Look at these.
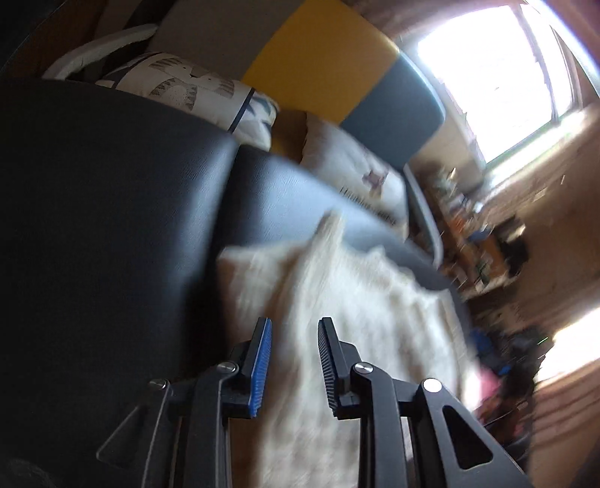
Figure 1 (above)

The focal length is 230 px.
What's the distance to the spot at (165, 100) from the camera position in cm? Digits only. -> 35.7
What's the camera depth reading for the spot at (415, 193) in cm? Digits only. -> 84.7
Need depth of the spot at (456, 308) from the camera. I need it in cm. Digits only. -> 58.9
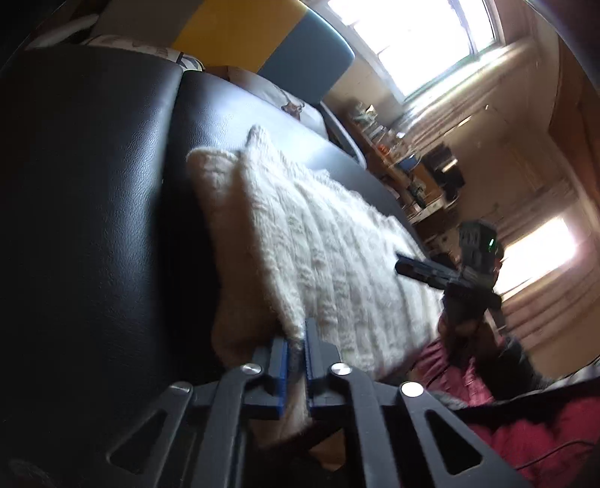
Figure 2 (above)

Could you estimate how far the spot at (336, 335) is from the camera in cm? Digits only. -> 15.3
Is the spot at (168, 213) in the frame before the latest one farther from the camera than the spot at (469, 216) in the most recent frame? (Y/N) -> N
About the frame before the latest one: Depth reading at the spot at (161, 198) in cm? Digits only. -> 18.0
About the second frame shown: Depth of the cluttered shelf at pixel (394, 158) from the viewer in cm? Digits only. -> 156.9
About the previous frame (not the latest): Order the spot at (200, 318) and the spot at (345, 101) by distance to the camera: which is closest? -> spot at (200, 318)
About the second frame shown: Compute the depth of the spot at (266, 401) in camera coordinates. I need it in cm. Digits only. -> 6.9
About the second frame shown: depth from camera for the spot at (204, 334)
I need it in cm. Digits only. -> 12.7
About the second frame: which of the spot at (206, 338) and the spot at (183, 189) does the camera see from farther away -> spot at (183, 189)
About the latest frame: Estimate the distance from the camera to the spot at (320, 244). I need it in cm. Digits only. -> 17.6
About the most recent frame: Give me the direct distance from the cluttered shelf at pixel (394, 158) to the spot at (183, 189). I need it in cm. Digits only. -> 181.1
